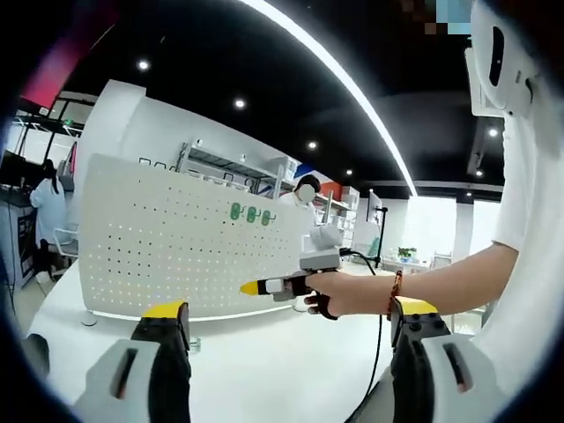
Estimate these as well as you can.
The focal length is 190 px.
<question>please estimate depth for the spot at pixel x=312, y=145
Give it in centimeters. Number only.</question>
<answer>371.3</answer>
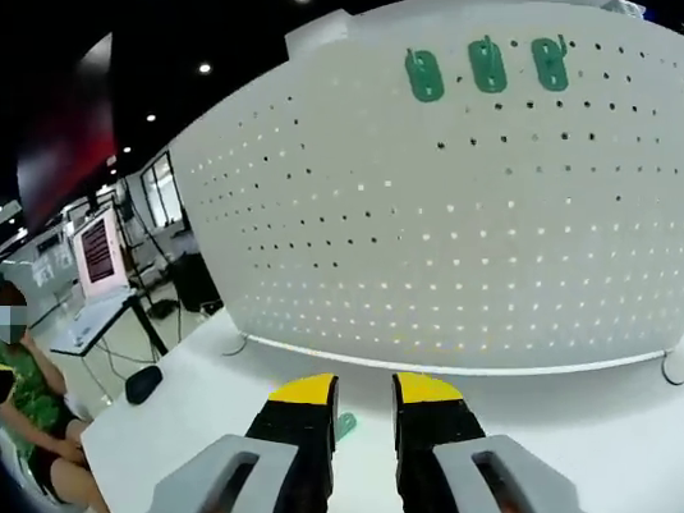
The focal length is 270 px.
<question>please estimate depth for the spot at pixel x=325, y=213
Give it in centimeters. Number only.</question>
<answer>26.8</answer>
